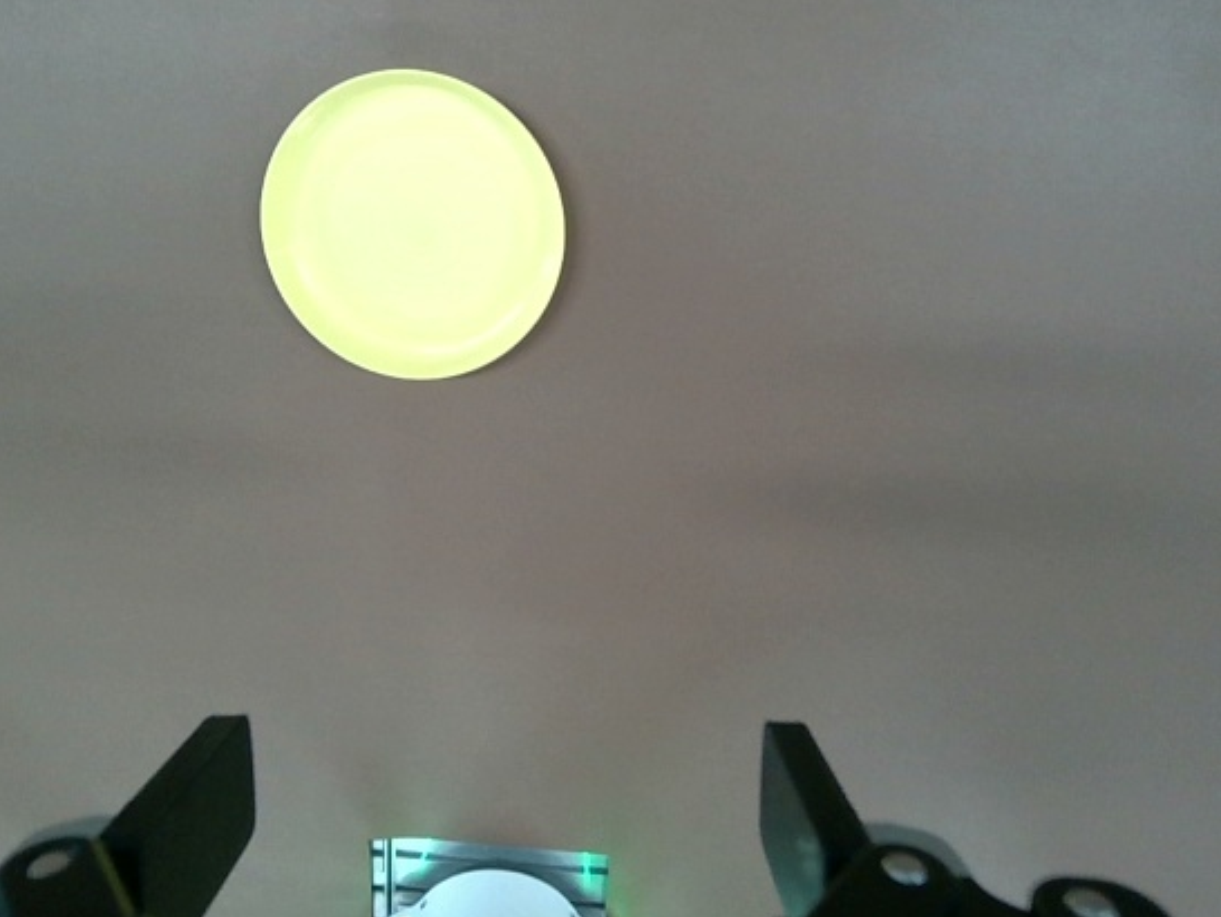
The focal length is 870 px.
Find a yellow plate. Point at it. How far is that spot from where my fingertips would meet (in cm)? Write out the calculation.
Where the fingertips would meet: at (516, 743), depth: about 16.4 cm
Yellow plate: at (412, 206), depth: about 53.6 cm
Ahead = object depth - fingertip depth = 53.6 - 16.4 = 37.2 cm
Right of the fingertips: about -8.9 cm
Down from the fingertips: about -19.7 cm
Distance = sqrt(ahead^2 + right^2 + down^2) = sqrt(37.2^2 + (-8.9)^2 + (-19.7)^2) = 43.0 cm
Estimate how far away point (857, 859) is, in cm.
11.0
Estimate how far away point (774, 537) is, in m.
0.608
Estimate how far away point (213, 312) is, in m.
0.566
